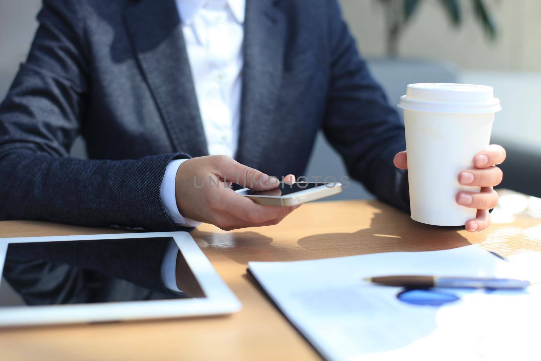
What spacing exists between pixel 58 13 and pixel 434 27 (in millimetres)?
1970

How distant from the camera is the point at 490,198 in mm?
557

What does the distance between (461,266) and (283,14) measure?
75 cm

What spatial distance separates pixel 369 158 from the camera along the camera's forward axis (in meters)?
0.98

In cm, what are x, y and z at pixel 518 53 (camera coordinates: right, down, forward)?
(120, -61, 244)

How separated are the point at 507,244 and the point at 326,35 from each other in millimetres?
685

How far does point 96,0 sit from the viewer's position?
96cm

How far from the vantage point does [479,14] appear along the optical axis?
2.17 meters

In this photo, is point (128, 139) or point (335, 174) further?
point (335, 174)

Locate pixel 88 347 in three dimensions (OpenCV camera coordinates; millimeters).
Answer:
(-122, 112, 337)

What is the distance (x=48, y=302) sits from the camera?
38cm

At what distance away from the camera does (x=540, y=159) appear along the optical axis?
41.6 inches

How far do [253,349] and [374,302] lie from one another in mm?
111

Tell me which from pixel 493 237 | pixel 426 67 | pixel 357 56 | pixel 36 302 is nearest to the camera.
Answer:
pixel 36 302

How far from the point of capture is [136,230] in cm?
62

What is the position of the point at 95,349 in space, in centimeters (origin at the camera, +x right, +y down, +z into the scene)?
(-12, 11, 33)

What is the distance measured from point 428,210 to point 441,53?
6.95ft

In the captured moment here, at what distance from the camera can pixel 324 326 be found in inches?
13.9

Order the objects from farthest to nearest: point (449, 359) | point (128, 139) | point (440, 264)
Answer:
point (128, 139) > point (440, 264) > point (449, 359)

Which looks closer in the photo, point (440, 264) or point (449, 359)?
point (449, 359)

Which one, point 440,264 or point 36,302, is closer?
point 36,302

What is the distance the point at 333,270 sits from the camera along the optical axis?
47 cm

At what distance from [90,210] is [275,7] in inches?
25.3
